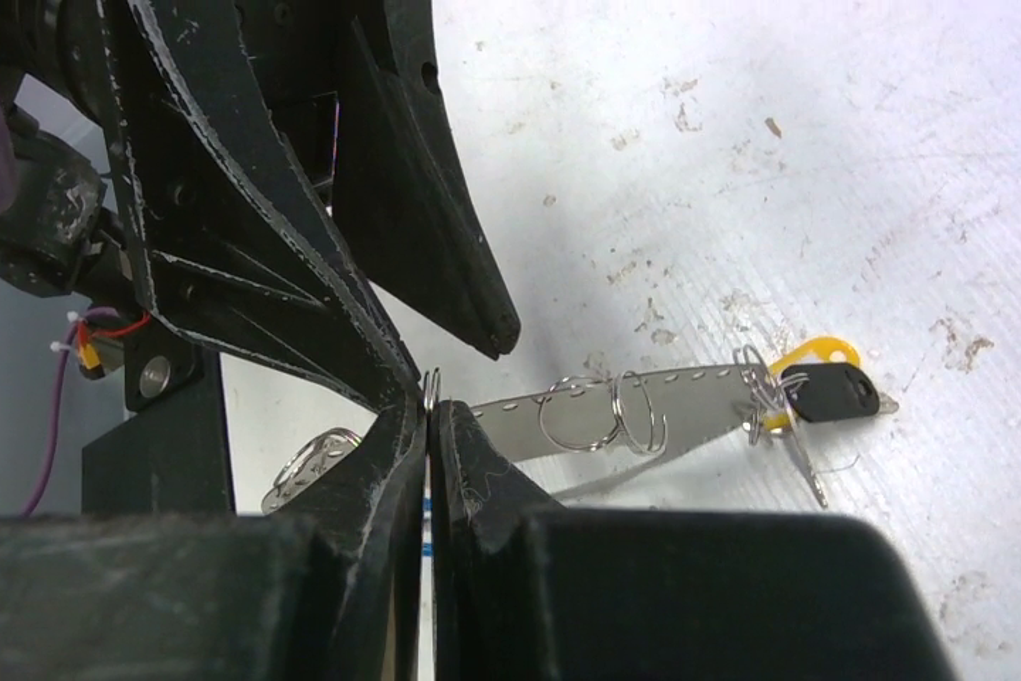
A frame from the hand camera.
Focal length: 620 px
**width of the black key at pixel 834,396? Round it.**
The estimated width of the black key at pixel 834,396 is 2 cm.

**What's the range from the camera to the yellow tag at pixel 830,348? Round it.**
From the viewpoint of this photo, the yellow tag at pixel 830,348 is 24 cm away.

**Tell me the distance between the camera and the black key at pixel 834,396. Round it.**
The camera depth at the black key at pixel 834,396 is 22 cm.

